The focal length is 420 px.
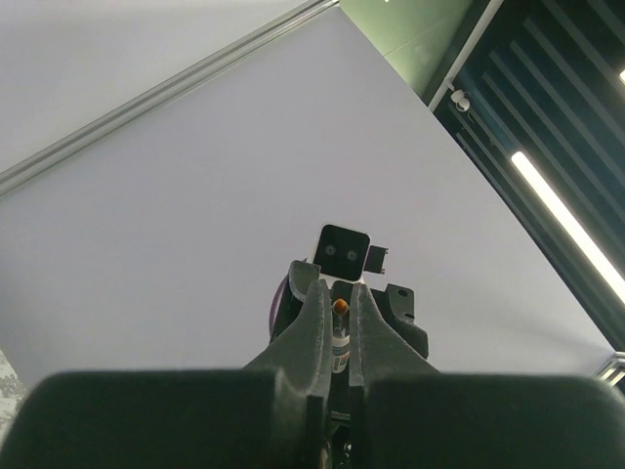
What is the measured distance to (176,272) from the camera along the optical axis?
85.6cm

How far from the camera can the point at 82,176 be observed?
0.89m

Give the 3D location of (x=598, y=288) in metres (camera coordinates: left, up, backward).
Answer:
(-1.872, -0.356, -2.569)

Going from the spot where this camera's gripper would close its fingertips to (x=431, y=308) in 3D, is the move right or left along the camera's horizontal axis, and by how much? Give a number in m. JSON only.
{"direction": "right", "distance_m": 0.233}

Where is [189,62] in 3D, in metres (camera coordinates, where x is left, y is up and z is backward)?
(0.256, 0.363, -0.910)

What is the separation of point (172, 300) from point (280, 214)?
271 millimetres

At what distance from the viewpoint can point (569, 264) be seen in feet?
8.87

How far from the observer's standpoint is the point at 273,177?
90.0cm

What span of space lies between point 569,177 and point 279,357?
8.606 ft

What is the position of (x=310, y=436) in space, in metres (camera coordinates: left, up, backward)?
(0.000, -0.025, -0.051)

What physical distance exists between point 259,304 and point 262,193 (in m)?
0.23

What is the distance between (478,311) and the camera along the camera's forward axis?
2.770ft

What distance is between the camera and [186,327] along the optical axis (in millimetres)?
834

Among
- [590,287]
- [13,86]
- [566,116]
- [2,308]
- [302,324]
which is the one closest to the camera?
[302,324]

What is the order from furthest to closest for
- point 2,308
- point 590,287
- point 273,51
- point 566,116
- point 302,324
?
1. point 590,287
2. point 566,116
3. point 273,51
4. point 2,308
5. point 302,324

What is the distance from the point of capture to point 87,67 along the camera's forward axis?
0.77m

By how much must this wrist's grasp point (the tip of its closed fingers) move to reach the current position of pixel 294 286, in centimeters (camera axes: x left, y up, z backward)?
(2.3, -1.4, -13.0)

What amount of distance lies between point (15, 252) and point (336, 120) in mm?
690

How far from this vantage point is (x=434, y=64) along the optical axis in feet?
9.15

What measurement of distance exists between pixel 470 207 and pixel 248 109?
0.53 metres

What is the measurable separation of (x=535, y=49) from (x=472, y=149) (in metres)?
0.90

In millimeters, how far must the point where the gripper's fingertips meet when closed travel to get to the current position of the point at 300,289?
129

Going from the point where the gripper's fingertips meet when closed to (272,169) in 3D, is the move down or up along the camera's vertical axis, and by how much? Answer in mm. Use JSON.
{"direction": "up", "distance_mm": 158}

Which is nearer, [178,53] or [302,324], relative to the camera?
[302,324]

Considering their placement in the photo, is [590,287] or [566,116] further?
[590,287]

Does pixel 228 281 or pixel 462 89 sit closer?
pixel 228 281

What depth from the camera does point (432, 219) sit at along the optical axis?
2.903ft
